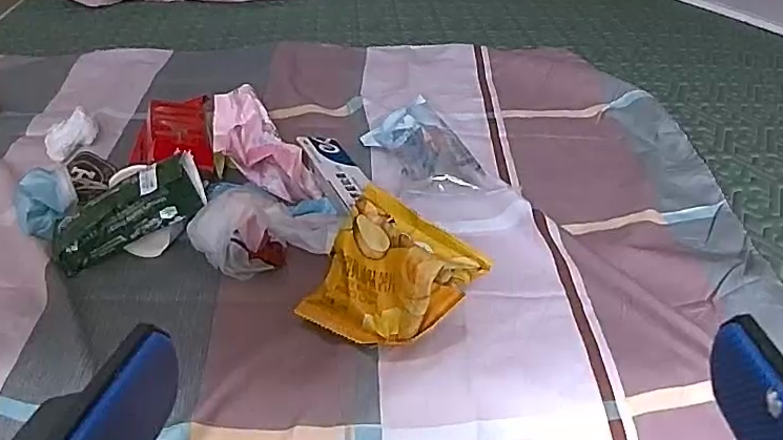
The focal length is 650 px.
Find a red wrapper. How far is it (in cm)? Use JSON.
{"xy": [171, 127], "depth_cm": 55.4}
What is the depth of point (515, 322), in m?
0.457
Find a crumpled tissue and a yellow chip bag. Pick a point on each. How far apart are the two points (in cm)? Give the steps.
Crumpled tissue: pixel (70, 131), depth ≈ 57.9 cm
Yellow chip bag: pixel (387, 278), depth ≈ 43.8 cm
Difference in the image plane ≈ 35.8 cm
Depth difference = 57.9 − 43.8 = 14.1 cm
Distance = √(difference in the image plane² + depth difference²) = √(35.8² + 14.1²) = 38.5 cm
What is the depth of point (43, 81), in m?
0.732
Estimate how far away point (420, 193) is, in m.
0.578
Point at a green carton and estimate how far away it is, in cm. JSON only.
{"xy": [126, 218], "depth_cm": 45.2}
